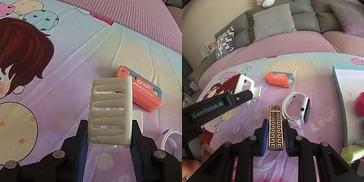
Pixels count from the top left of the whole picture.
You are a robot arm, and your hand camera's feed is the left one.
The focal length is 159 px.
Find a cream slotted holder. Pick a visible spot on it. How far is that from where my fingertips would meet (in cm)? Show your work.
Where the fingertips would meet: pixel (106, 125), depth ≈ 13.1 cm
Cream slotted holder: pixel (110, 113), depth ≈ 10.4 cm
Forward = object depth − fingertip depth = 10.4 − 13.1 = -2.7 cm
Right of the fingertips ≈ 0.3 cm
Down from the fingertips ≈ -1.6 cm
Straight-line distance = √(forward² + right² + down²) = √((-2.7)² + 0.3² + (-1.6)²) = 3.2 cm
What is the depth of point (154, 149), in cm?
8.4
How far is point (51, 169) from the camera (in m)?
0.064
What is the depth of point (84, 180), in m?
0.126
